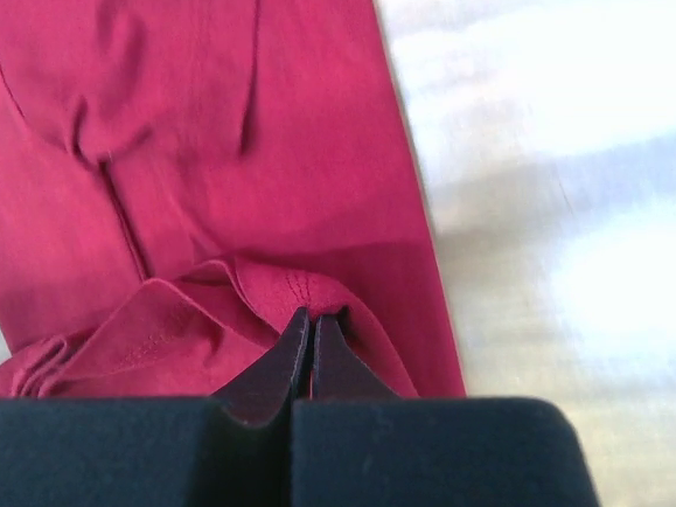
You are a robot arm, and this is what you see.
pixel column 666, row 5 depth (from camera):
138 mm
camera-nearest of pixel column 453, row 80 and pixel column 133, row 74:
pixel column 453, row 80
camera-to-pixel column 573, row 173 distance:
157 mm
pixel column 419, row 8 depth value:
159 mm
